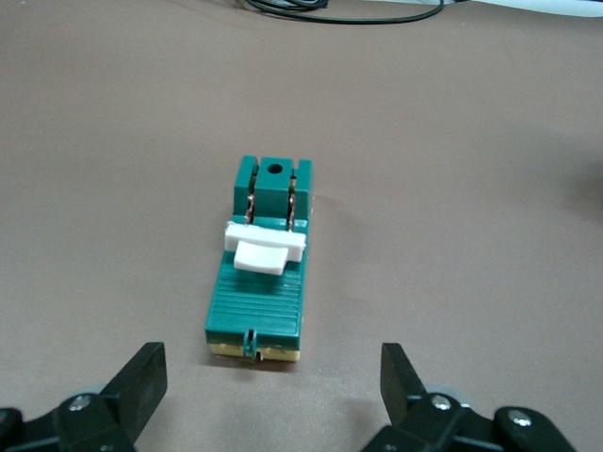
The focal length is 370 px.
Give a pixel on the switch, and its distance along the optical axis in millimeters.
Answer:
[262, 283], 174 millimeters

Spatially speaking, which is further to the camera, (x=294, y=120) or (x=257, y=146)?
(x=294, y=120)

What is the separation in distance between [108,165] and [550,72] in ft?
1.458

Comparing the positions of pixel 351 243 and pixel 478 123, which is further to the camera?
pixel 478 123

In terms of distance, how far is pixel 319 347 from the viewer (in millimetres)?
187

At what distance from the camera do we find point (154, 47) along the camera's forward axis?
39.7 centimetres

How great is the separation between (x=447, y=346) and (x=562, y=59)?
1.307 ft

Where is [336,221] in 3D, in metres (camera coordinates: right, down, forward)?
(0.022, -0.005, 0.242)

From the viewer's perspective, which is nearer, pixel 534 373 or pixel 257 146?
pixel 534 373

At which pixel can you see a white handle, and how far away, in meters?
(266,249), 0.170 meters

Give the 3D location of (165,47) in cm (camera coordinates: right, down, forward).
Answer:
(-15.2, -20.0, 39.8)

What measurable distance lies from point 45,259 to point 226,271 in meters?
0.123

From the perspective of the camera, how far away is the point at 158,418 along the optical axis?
0.163 metres

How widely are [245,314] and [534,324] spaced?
0.516 ft

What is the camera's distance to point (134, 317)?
19.4 cm

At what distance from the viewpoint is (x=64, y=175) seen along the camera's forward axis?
0.864 ft

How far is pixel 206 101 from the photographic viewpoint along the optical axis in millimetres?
331

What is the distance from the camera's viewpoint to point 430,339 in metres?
0.191

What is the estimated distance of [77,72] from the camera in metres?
0.356
